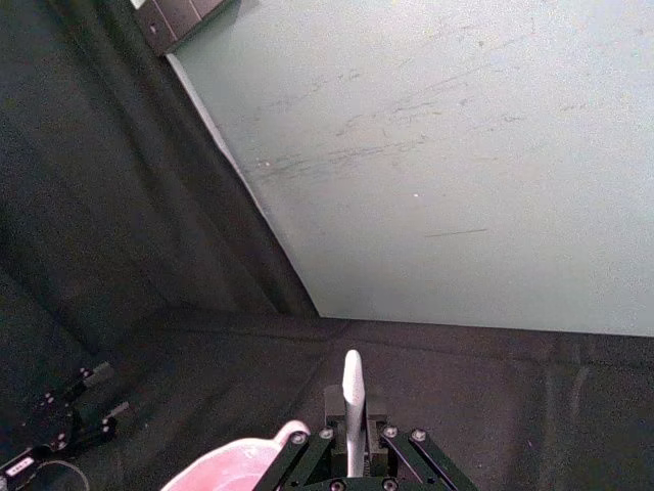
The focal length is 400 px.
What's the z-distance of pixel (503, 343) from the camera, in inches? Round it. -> ~16 inches
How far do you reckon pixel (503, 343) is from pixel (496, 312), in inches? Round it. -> ~18 inches
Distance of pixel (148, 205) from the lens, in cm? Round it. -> ~92 centimeters
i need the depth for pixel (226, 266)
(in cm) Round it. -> ~102 centimeters
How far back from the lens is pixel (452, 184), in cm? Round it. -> ~71 centimeters
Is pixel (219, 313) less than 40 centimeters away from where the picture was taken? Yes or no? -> No
